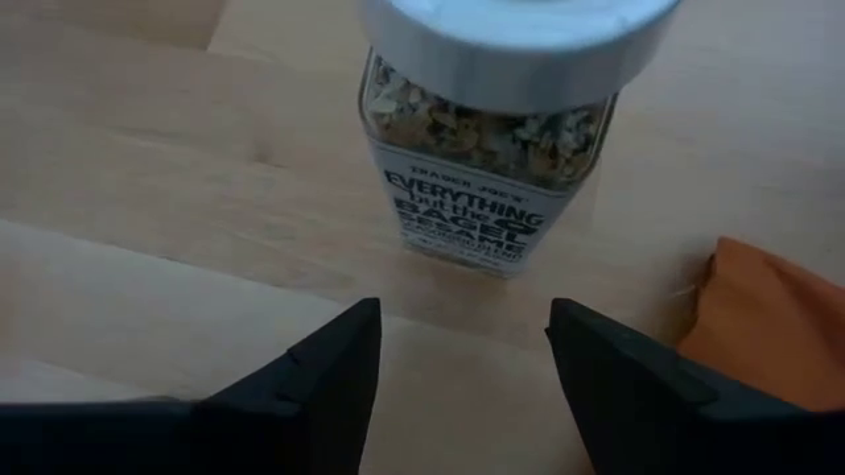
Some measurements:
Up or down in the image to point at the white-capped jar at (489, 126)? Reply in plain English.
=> To aim directly at the white-capped jar at (489, 126), the end effector must shift, in its own camera frame, up.
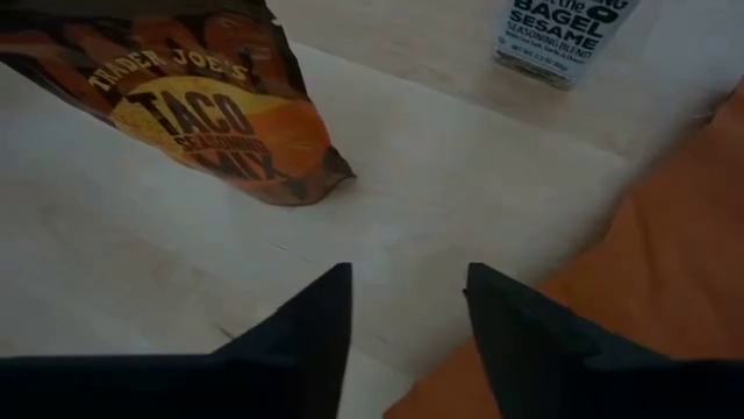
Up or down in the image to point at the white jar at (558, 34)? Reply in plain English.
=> To aim directly at the white jar at (558, 34), the end effector must shift, in its own camera frame, up.
